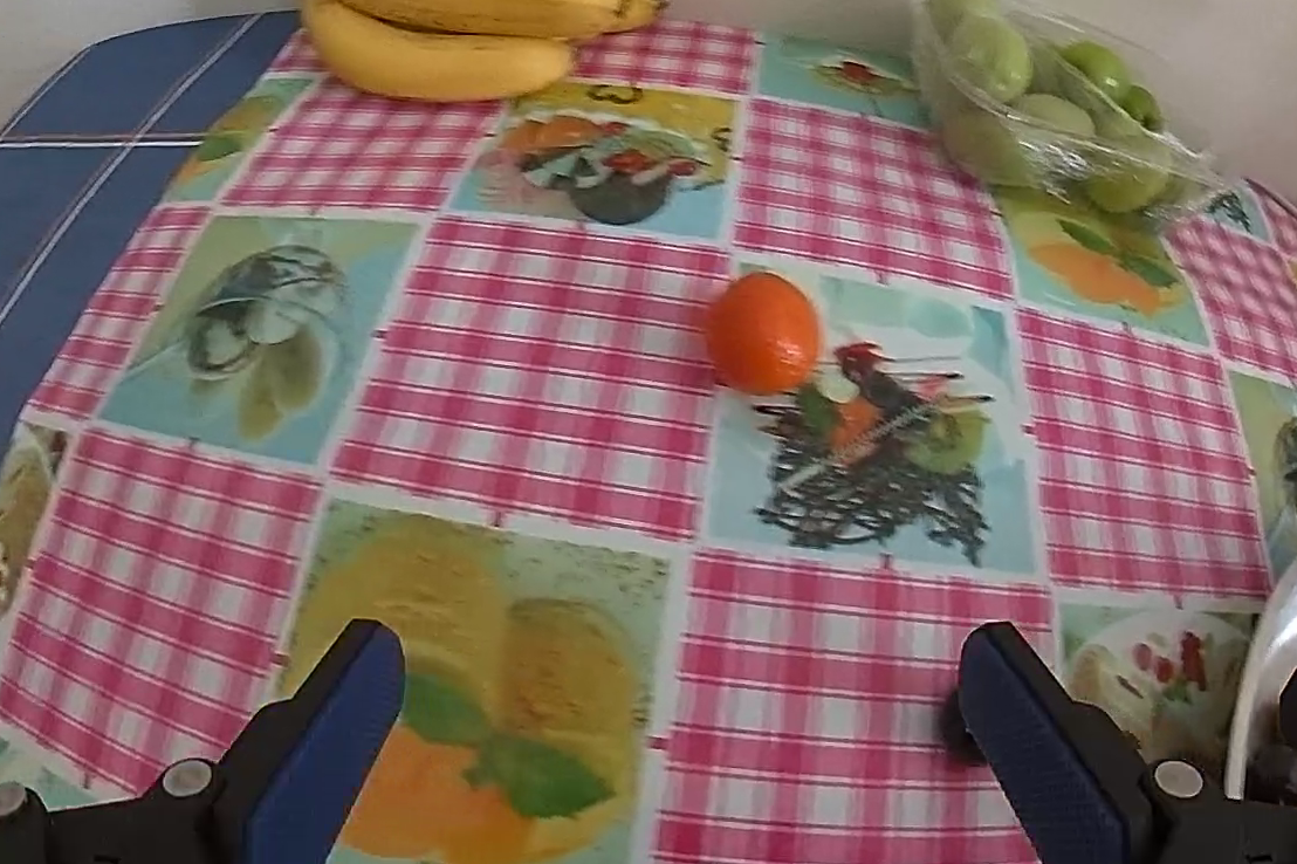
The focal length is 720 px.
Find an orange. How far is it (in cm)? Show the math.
Pixel: (761, 330)
Opposite edges: (750, 272), (773, 393)
Apparent span = √((773 − 750)² + (393 − 272)²) = 123 px
Real span ≈ 4.0 cm
Depth = focal length × real span / apparent span = 720 × 4.0 / 123 = 23.4 cm
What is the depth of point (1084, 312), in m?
0.283
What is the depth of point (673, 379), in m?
0.250
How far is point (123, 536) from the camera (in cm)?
20.1
